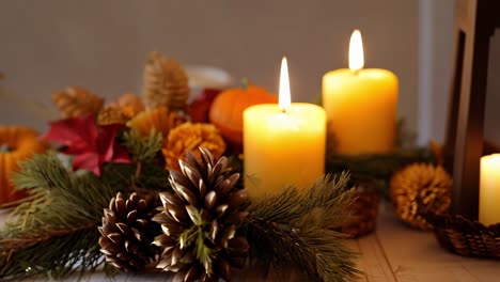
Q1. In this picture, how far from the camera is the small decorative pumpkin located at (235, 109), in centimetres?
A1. approximately 97.1 centimetres

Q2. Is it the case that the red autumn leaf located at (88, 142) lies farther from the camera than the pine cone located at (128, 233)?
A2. yes

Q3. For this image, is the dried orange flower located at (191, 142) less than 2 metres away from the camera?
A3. yes

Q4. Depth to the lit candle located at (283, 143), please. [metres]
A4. approximately 0.865 metres

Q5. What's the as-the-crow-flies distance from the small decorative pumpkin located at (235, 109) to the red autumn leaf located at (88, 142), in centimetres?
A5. approximately 14.0 centimetres

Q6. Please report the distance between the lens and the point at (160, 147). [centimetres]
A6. approximately 93.8 centimetres

